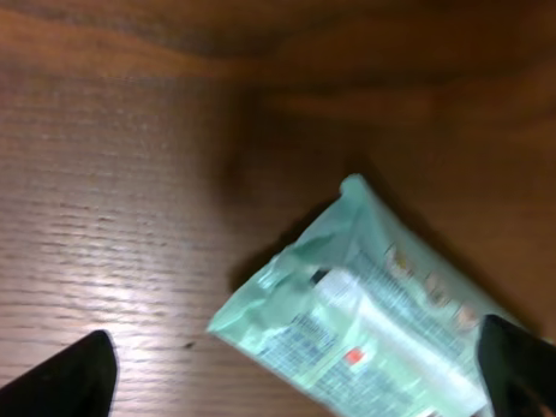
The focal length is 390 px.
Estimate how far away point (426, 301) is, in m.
0.145
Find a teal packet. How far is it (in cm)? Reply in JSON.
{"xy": [356, 314], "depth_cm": 14.1}
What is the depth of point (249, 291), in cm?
14.5
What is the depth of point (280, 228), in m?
0.156
